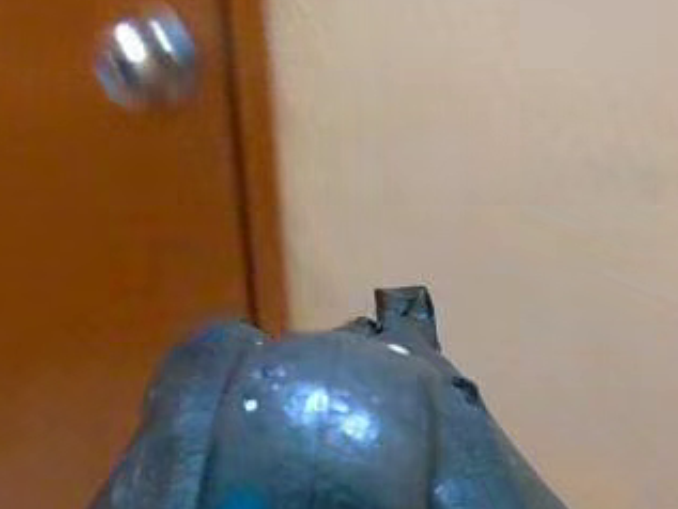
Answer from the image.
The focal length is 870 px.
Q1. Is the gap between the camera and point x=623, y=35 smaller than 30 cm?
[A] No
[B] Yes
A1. [A]

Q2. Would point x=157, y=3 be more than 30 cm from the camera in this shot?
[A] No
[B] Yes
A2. [B]

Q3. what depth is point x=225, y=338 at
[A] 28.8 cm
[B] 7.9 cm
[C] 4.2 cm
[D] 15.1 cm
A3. [B]

